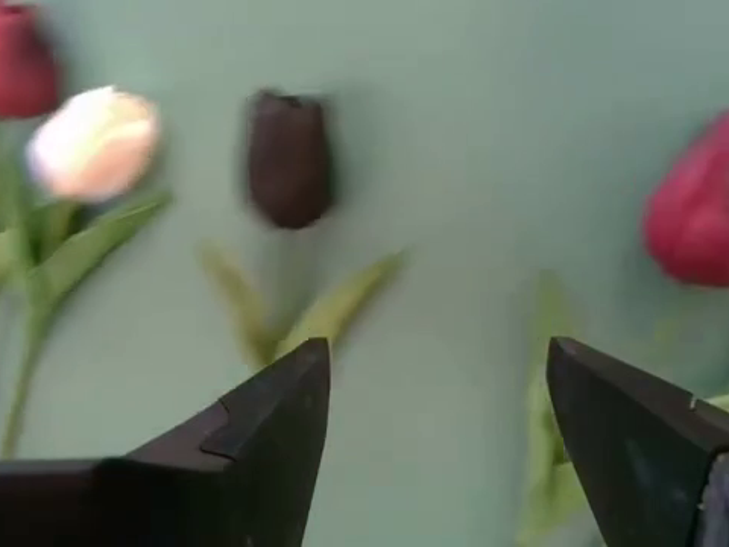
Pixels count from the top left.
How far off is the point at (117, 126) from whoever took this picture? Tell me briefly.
The distance between the lens and the point at (117, 126) is 19.2 centimeters.
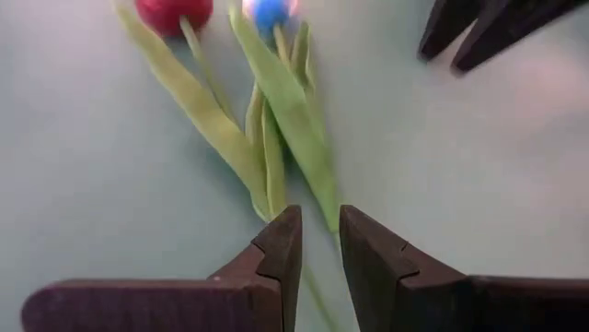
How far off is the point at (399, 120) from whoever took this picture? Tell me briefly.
The distance between the lens and the point at (399, 120) is 18.6 centimeters.
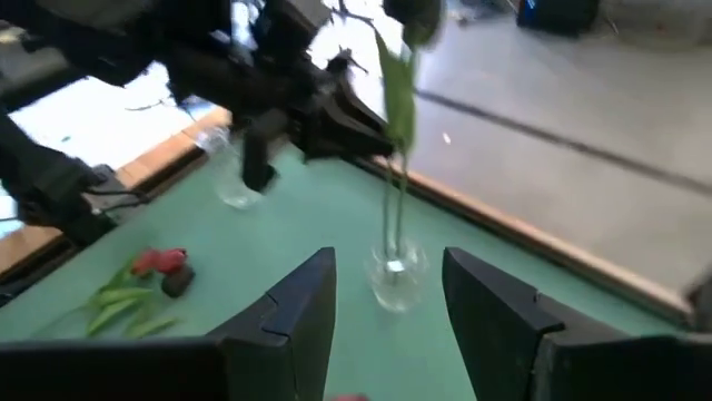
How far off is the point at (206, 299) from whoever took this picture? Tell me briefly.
The distance between the lens and the point at (206, 299) is 49.6 centimeters.
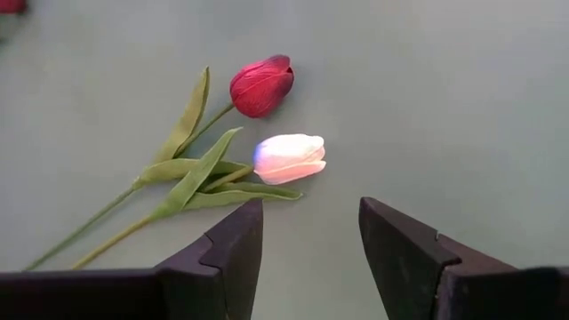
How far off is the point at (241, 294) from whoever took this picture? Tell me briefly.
The distance between the lens and the point at (241, 294) is 7.2 centimeters.
